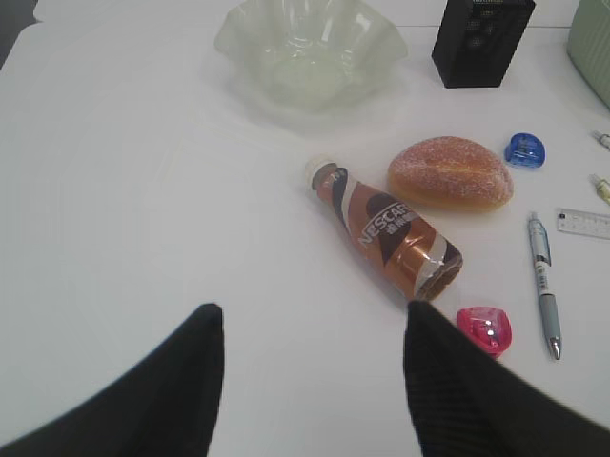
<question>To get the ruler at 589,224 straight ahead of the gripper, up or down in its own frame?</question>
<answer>down</answer>
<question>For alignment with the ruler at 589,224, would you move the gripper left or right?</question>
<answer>right</answer>
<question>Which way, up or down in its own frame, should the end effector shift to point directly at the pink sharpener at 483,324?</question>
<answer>down</answer>
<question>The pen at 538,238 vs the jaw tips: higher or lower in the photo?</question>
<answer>higher</answer>
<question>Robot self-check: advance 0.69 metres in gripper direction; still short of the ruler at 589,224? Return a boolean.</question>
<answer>false</answer>
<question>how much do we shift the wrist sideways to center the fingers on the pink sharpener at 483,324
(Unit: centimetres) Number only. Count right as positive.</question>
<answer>13.7</answer>
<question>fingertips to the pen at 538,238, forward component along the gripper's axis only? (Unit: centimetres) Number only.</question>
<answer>30.1</answer>
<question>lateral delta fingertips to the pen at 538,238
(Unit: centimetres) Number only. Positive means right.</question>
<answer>21.3</answer>
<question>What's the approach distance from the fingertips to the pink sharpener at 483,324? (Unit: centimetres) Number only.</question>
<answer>21.5</answer>
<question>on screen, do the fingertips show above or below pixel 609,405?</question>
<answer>above</answer>
